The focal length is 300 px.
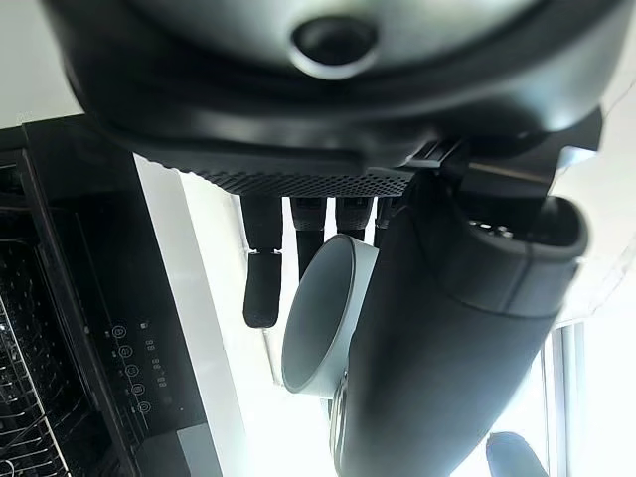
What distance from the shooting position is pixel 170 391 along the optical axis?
363mm

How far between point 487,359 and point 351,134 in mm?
53

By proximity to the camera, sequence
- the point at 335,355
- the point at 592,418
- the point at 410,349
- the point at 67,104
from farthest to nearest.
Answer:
the point at 592,418, the point at 67,104, the point at 335,355, the point at 410,349

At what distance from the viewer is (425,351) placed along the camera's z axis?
0.209 feet

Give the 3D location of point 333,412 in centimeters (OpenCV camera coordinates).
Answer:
(0.1, 5.8, 10.8)

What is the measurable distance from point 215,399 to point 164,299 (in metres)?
0.131

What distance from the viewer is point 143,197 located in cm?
32.1

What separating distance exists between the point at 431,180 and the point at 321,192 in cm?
6.2

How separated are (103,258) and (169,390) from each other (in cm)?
17.2

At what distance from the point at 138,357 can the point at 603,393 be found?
4.925 feet

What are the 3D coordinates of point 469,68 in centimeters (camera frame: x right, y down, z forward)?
(2.0, -2.7, 4.3)

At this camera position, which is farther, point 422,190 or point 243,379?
point 243,379

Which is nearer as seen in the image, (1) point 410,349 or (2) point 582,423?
(1) point 410,349

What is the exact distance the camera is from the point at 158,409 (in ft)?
1.195

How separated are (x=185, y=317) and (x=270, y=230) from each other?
24.1 centimetres

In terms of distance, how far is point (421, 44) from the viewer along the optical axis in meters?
0.041

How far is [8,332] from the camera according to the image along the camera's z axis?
33.2 centimetres

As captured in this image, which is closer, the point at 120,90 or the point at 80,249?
the point at 120,90

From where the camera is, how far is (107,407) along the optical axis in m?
0.355

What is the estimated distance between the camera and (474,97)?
4.6cm

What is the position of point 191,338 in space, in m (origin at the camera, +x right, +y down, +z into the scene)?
(-0.158, 0.098, 0.341)

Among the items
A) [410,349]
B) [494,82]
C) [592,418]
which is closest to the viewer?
[494,82]

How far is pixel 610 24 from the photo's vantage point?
37 millimetres
